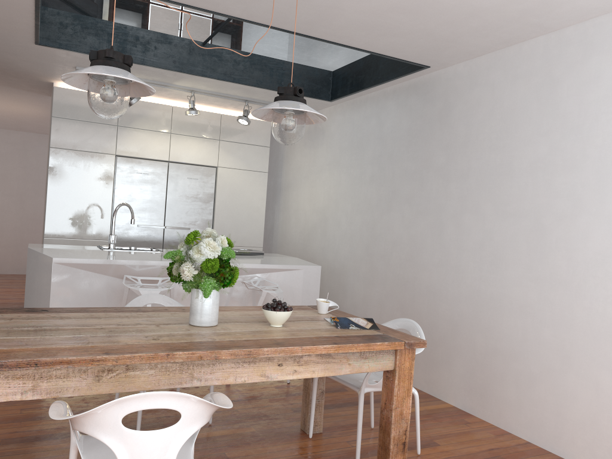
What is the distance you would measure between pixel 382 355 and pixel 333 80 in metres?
3.66

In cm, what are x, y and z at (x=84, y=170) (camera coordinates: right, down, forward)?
(-230, -62, 551)

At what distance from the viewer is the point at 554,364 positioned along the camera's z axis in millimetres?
3098

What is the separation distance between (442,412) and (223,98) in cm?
368

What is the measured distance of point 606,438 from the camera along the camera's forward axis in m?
2.80

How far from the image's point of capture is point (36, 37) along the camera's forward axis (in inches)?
159

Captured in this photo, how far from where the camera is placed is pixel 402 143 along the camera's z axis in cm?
452

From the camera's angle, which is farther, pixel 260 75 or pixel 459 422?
pixel 260 75

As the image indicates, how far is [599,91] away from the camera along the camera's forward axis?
295cm

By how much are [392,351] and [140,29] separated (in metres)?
3.60

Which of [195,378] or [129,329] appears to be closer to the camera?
[195,378]

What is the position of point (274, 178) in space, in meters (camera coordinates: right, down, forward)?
(-0.42, -0.67, 6.92)

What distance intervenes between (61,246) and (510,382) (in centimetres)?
357

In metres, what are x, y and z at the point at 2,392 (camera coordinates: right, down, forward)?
(-0.97, 0.52, 1.70)

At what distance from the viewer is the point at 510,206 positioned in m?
3.45

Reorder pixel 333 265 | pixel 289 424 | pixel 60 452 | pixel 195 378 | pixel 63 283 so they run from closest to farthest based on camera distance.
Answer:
pixel 195 378
pixel 60 452
pixel 289 424
pixel 63 283
pixel 333 265

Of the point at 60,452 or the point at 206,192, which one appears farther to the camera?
the point at 206,192

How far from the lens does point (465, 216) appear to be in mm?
3807

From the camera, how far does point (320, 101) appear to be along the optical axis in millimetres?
5473

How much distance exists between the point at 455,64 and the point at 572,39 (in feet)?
3.26

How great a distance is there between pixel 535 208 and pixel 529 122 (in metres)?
0.55

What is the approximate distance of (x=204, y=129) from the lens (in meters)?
6.07

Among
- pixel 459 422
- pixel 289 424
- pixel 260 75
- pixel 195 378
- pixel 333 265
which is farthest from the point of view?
pixel 333 265
